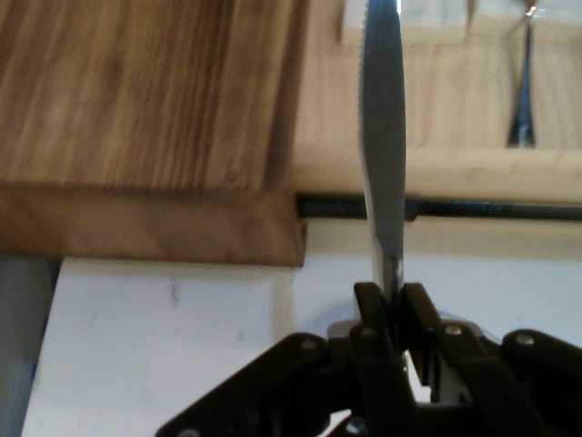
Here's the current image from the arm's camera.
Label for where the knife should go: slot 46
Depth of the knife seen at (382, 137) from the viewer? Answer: Maybe 0.163 m.
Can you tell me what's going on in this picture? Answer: A black robotic gripper holds a metal table knife upright in the frame, above a white surface with a dark brown wooden block and a lighter wooden tray or drawer behind it.
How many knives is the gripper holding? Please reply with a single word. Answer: One
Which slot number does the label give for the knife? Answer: The label says the knife goes in slot 46.
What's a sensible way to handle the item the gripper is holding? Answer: Keep hold of it by the handle and keep the serrated edge away from people.
